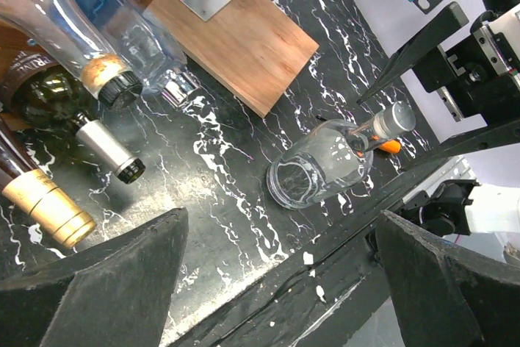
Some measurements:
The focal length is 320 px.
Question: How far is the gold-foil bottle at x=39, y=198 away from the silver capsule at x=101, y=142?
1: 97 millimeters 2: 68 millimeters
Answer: 1

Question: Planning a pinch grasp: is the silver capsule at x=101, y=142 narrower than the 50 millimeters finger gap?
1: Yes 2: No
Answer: 1

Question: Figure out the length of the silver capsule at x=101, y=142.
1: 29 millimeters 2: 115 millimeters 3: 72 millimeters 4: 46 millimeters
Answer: 3

